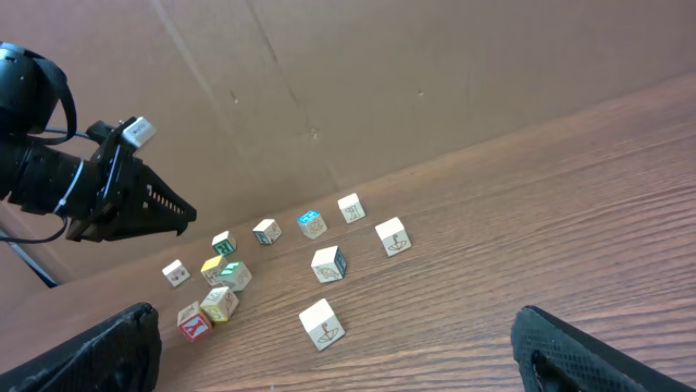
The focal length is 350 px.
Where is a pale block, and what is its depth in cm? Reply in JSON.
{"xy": [324, 330], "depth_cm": 33.3}
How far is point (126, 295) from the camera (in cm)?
65.0
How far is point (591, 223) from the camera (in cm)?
33.3
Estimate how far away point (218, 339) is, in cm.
42.2
